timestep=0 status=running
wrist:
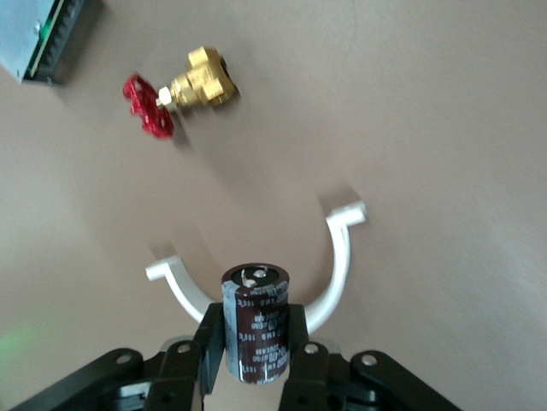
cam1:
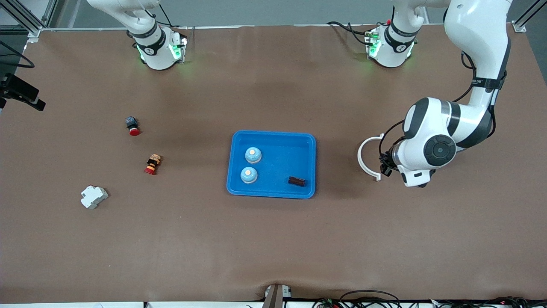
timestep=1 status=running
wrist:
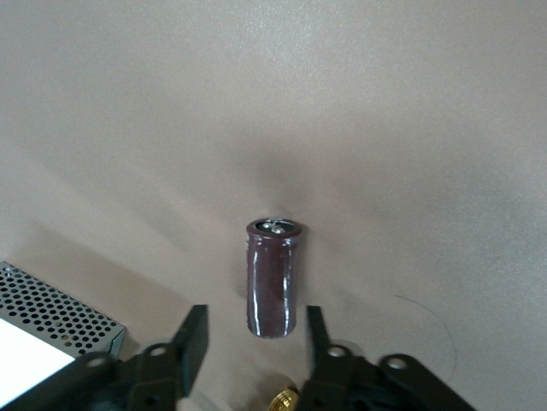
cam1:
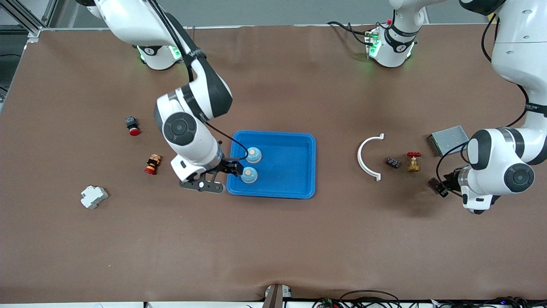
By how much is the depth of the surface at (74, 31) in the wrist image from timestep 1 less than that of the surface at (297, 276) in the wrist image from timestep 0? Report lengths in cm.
9.7
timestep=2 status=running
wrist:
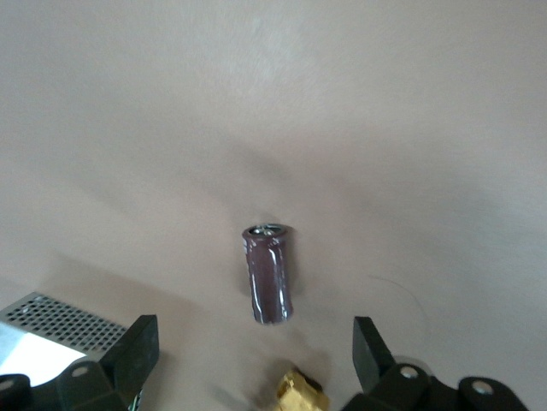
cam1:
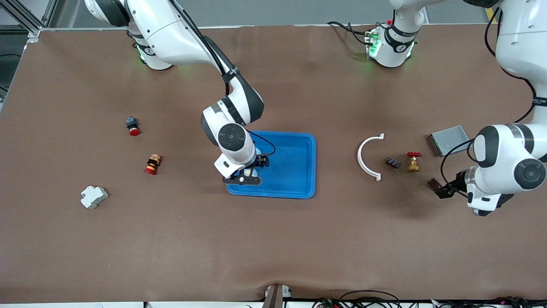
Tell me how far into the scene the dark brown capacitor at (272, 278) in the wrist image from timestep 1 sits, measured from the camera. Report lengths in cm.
17.0
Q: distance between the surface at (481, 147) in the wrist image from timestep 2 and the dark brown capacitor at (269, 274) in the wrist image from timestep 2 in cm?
15.0
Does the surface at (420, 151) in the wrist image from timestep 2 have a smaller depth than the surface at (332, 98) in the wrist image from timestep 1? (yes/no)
no
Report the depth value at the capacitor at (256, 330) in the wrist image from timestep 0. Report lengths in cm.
13.8
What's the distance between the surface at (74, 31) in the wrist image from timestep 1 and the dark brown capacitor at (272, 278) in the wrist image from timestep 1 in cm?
17.6
